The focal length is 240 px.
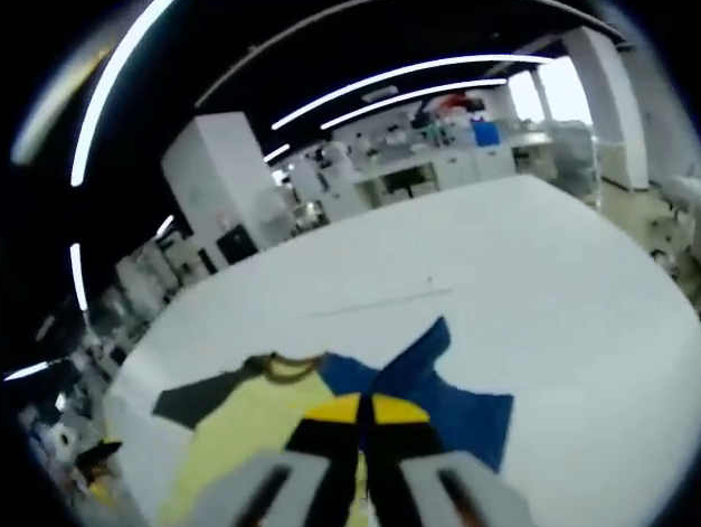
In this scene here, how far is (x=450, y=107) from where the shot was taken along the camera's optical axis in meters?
4.93

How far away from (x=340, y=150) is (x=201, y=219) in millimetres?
2670

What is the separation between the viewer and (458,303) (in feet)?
1.06

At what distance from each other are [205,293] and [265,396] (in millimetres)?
1010

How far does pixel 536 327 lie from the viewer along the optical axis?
0.22 metres

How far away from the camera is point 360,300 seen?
0.44 m

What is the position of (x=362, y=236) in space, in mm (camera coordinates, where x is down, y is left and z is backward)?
(-86, -39, -748)

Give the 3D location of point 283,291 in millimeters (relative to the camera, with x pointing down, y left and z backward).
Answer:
(76, 187, -632)

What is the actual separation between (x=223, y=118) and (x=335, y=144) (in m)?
2.13

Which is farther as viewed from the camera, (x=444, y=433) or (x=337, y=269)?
(x=337, y=269)

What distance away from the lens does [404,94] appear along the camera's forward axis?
15.983ft

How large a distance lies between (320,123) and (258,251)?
4.64m

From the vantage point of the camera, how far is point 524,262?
32.8cm

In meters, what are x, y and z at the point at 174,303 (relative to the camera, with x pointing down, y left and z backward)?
(0.254, 1.282, -1.336)

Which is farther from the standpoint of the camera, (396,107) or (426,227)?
(396,107)

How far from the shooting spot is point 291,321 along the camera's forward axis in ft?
1.57

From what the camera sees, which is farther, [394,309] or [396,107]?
[396,107]

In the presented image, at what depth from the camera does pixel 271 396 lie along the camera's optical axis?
0.29 metres

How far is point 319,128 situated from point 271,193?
13.590 feet

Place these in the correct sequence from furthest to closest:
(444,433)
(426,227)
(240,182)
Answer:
(240,182)
(426,227)
(444,433)

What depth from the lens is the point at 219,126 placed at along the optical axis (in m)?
2.29

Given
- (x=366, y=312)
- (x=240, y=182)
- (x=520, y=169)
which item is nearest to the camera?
(x=366, y=312)

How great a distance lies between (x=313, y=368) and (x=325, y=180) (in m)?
2.30
